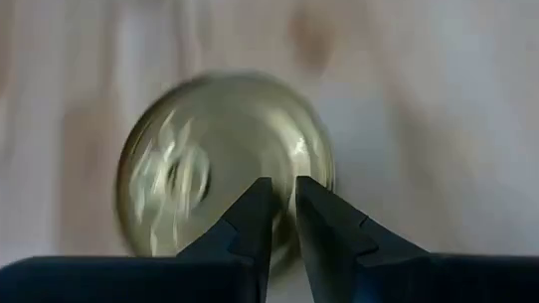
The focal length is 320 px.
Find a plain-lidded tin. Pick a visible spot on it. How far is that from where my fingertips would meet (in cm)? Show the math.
Where the fingertips would meet: pixel (287, 193), depth ≈ 11.0 cm
Plain-lidded tin: pixel (228, 132), depth ≈ 12.4 cm
Forward = object depth − fingertip depth = 12.4 − 11.0 = 1.4 cm
Right of the fingertips ≈ -2.1 cm
Down from the fingertips ≈ -2.1 cm
Total distance = √(forward² + right² + down²) = √(1.4² + (-2.1)² + (-2.1)²) = 3.3 cm
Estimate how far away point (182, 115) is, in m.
0.13
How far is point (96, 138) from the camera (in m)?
0.17
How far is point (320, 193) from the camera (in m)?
0.09
